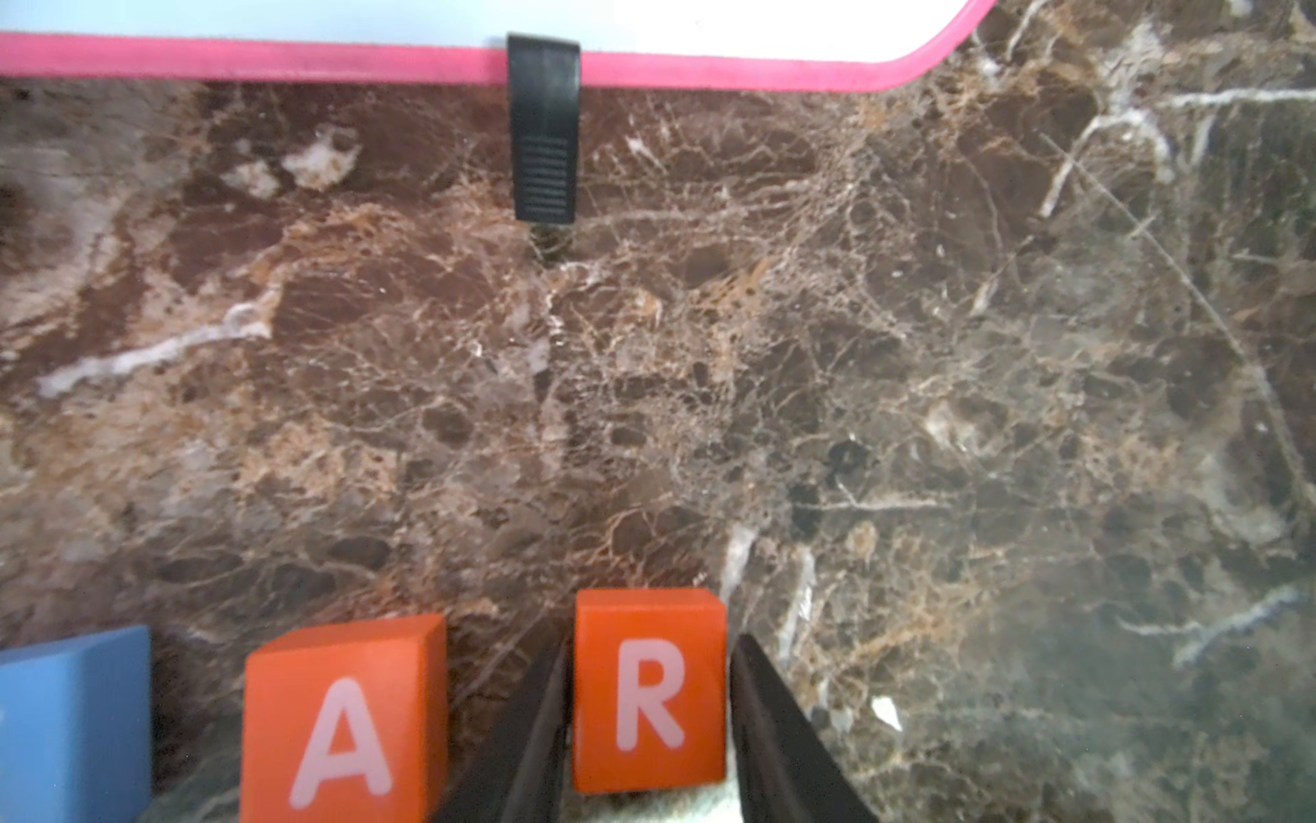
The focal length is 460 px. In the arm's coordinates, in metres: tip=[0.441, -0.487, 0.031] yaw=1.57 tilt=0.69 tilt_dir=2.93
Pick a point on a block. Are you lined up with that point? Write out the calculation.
Block: pixel (651, 636)
Spot straight below the gripper: (647, 660)
Offset right in the image: about 0.000 m
Offset up in the image: about 0.007 m
Image right, in the arm's axes = (cos(yaw), sin(yaw)) = (cos(1.57), sin(1.57)) = (0.001, 1.000)
Image up, in the arm's axes = (-sin(yaw), cos(yaw)) = (-1.000, 0.001)
Move = offset right * image right + offset up * image up = 0.000 * (0.001, 1.000) + 0.007 * (-1.000, 0.001) = (-0.007, 0.000) m
Target = tip + move = (0.441, -0.487) + (-0.007, 0.000) = (0.434, -0.487) m
Length of the move = sqrt((-0.007)^2 + 0.000^2) = 0.007 m
Lined up (within 0.02 m)? 0.007 < 0.02, so yes
